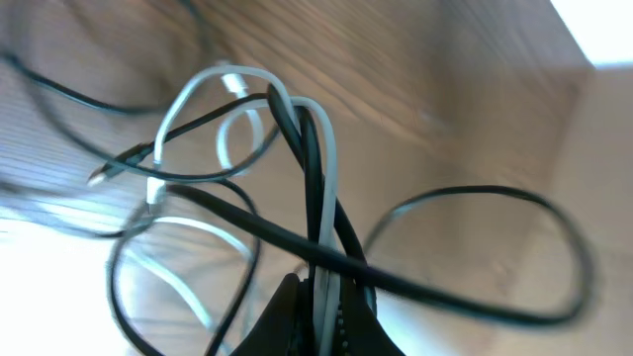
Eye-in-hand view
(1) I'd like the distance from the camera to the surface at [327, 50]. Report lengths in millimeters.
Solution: 347 millimeters
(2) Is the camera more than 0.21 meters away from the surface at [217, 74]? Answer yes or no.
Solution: Yes
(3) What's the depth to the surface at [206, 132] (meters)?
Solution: 0.295 meters
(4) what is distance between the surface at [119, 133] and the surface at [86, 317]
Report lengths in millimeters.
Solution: 161 millimeters
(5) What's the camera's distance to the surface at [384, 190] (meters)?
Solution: 0.447 meters
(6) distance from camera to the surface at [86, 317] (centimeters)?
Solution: 27.3 centimeters
